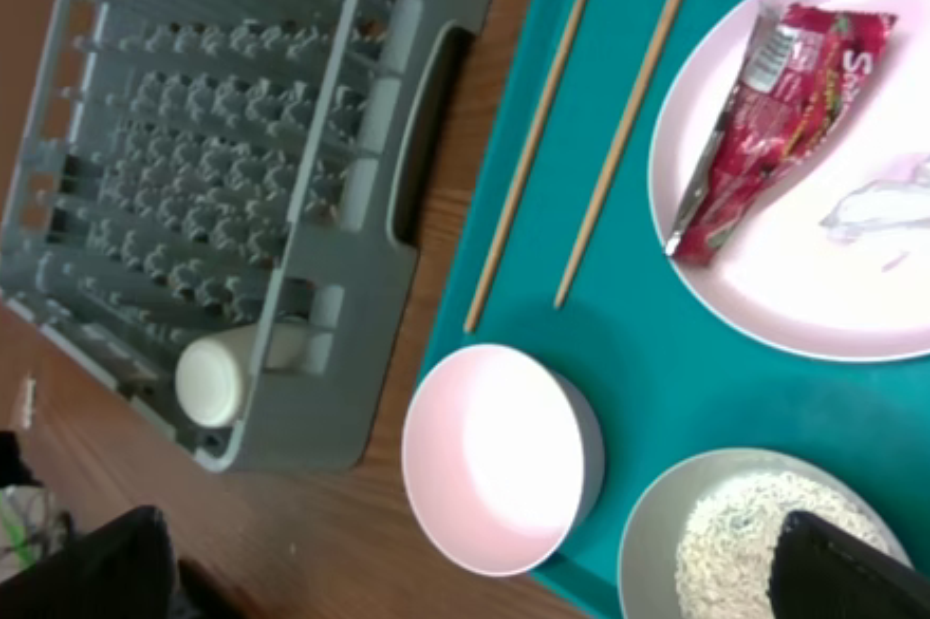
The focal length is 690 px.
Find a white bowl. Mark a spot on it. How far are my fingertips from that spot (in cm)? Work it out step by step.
Where the fingertips would meet: at (468, 546), depth ≈ 9.5 cm
White bowl: at (501, 444), depth ≈ 38.8 cm
Forward = object depth - fingertip depth = 38.8 - 9.5 = 29.3 cm
Right of the fingertips ≈ 1.9 cm
Down from the fingertips ≈ 5.0 cm
Distance = √(forward² + right² + down²) = √(29.3² + 1.9² + 5.0²) = 29.8 cm
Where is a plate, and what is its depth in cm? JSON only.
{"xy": [797, 288], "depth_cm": 31.6}
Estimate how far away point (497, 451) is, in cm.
39.0
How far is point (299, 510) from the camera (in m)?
0.525
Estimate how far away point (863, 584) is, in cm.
7.3
